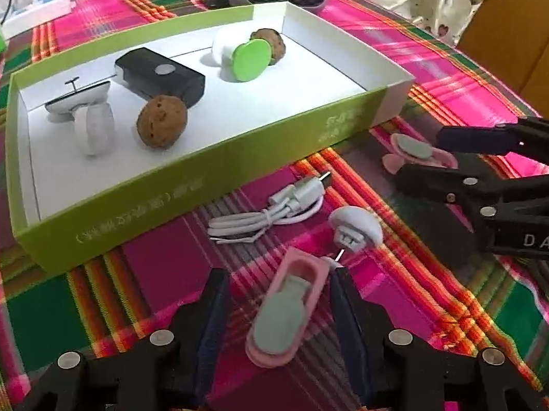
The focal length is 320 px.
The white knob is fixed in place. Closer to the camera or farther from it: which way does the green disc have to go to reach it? Closer
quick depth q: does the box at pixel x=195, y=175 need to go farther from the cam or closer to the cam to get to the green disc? Farther
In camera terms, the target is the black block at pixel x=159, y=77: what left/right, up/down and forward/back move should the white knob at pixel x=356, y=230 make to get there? Left 10.4 centimetres / up 8.6 centimetres / forward 4.5 centimetres
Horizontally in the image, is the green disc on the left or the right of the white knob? Left
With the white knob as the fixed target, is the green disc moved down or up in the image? Down
